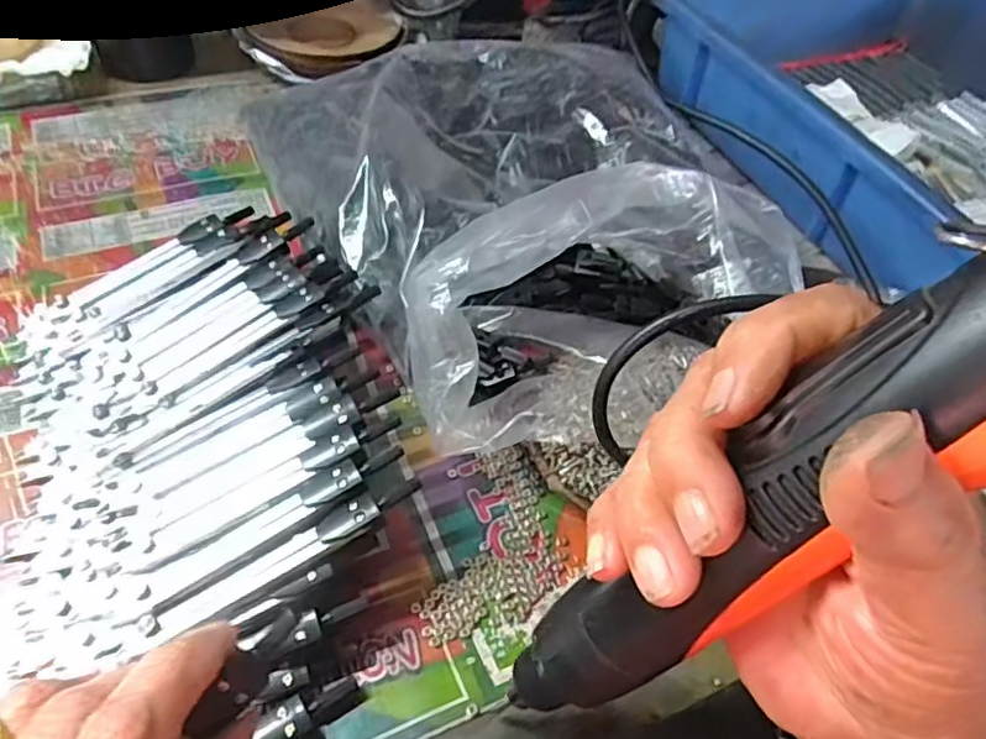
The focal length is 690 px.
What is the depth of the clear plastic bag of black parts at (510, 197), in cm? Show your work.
Edge pixels: (352, 67), (593, 441)
Physical span ≈ 25.2 cm
Span in the image = √((593 − 352)² + (441 − 67)²) = 445 px
Distance from the camera = focal length × physical span / span in the image = 690 × 25.2 / 445 = 39.1 cm
